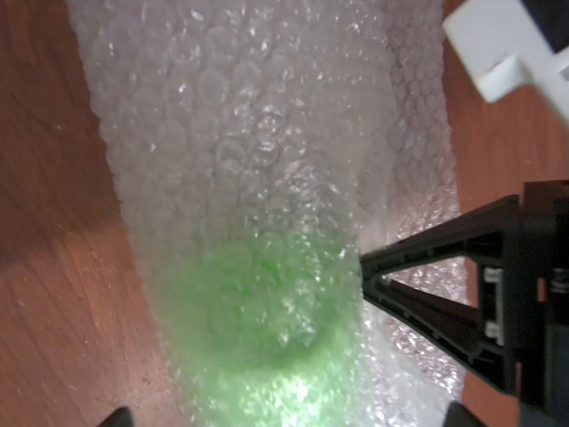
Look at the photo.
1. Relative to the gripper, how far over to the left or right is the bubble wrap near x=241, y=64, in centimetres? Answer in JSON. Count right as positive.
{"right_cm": -1.7}
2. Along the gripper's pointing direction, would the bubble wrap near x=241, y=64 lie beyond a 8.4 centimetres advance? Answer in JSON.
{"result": false}
